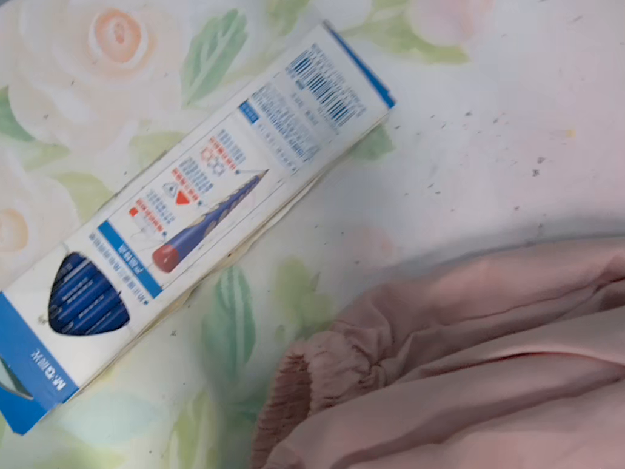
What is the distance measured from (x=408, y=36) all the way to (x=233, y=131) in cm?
10.3

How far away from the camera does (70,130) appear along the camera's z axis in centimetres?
17.0

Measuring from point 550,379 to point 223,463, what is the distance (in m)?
0.136

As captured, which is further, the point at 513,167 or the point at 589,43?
the point at 589,43

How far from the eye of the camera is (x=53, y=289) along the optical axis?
0.141 m

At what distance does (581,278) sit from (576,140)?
66mm

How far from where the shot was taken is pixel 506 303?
8.07 inches

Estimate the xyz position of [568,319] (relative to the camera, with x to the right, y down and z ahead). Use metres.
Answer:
(0.105, 0.035, 0.194)

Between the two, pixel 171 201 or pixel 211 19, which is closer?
pixel 171 201

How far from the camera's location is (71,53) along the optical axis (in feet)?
0.579

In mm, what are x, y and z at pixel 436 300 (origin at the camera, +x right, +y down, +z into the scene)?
(53, 29, 195)

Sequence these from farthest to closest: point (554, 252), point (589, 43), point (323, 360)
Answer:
1. point (589, 43)
2. point (554, 252)
3. point (323, 360)

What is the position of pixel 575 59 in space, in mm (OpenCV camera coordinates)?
(125, -78, 245)

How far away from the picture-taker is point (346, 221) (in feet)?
0.646

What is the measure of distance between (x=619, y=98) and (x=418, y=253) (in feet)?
0.427

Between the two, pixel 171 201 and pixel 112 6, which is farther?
pixel 112 6

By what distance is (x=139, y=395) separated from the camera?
0.157 metres

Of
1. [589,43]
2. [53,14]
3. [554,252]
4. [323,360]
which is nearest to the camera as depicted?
[323,360]

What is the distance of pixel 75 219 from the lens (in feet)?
0.536

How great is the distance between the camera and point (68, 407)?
0.484ft

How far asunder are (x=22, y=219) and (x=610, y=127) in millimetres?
284

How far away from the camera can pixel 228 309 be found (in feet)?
0.572

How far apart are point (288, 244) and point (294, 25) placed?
0.320 ft
